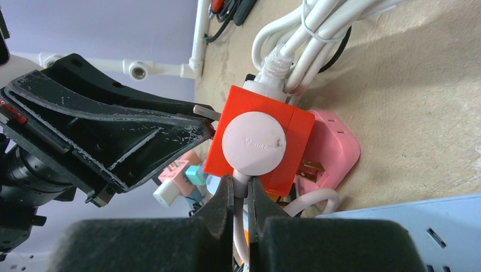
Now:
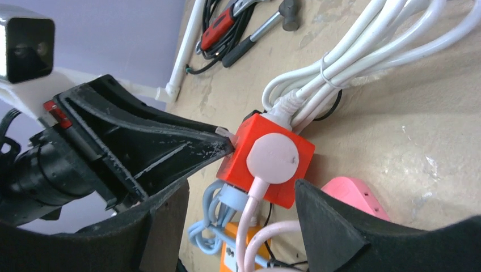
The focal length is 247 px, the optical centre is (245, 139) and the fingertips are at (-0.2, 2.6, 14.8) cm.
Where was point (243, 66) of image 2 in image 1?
[255, 19]
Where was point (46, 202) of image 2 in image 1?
[42, 190]
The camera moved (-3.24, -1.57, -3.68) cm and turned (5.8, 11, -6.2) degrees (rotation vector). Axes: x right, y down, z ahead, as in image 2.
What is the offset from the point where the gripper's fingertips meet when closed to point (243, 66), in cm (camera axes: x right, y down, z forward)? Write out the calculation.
Match in image 1: (255, 19)
Lens distortion: small
Without the rotation = (255, 19) rotated by (-5.8, -11, 6.2) degrees = (219, 47)
Shift in x = 219 − 243 = -24 px
Pixels from centre = 219 − 245 = -26 px
Depth = (focal length × move right − pixels from centre × move ahead) ÷ shift = (247 × (-3.24) − (-26) × (-3.68)) ÷ (-24) = (-800.28 − 95.68) ÷ (-24) = -895.96 ÷ (-24) = 37.3 cm
Right of the camera = (x − centre x) × depth ÷ focal length = (243 − 245) × 37.3 ÷ 247 = -0.3 cm
Down from the camera = (y − centre y) × depth ÷ focal length = (66 − 139) × 37.3 ÷ 247 = -11.0 cm
From the fingertips = (right, down, depth) − fingertips = (-0.3, -11.0, 37.3) − (-0.2, 2.6, 14.8) = (-0.1, -13.6, 22.5) cm
If I closed now, would that point be between the fingertips? no
